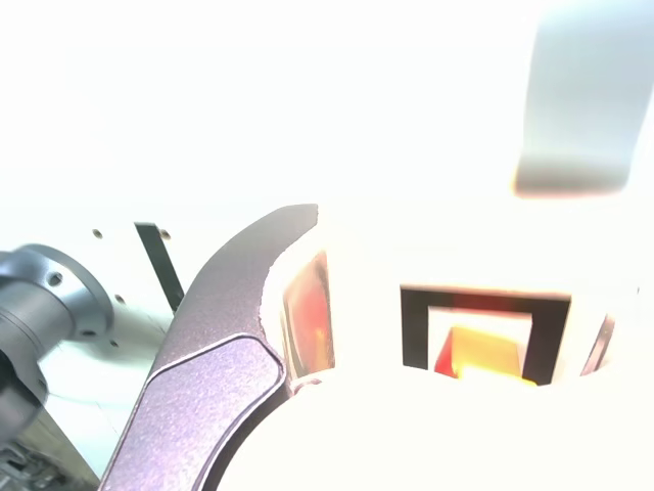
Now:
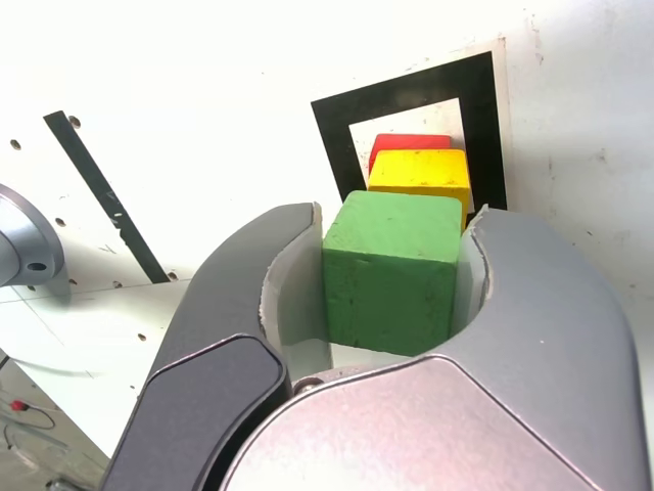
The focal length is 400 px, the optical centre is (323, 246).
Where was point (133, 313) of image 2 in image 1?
hidden
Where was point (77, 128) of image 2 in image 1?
[165, 239]
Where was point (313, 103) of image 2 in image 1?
[399, 287]
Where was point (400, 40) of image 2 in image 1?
[492, 268]
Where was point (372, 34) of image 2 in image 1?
[470, 258]
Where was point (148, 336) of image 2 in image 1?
hidden
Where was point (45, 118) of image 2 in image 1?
[136, 224]
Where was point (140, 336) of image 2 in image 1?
hidden
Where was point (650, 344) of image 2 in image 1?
out of view
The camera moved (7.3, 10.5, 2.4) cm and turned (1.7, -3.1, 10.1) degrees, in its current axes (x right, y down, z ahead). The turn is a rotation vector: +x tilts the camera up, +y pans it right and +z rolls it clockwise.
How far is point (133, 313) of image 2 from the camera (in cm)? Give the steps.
Match in image 1: hidden, so can't triangulate
Estimated depth: about 38.0 cm
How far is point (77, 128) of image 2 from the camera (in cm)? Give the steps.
Match in image 1: (165, 239)
Lens distortion: small
Without the rotation = (165, 239) rotated by (-1.7, 3.1, -10.1) degrees = (192, 276)
Parallax in y = 276 - 128 = 148 px
Pixels from centre = 276 - 246 = 30 px
Depth = (focal length * move down - pixels from centre * move ahead) / parallax = (400 * 10.5 - 30 * 2.4) / 148 = (4200 - 72) / 148 = 4128 / 148 = 27.9 cm
